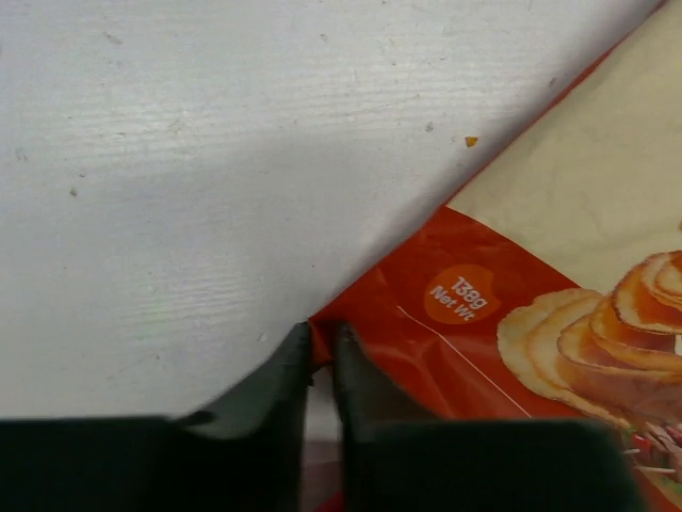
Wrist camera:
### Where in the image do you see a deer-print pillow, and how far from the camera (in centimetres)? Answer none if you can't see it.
none

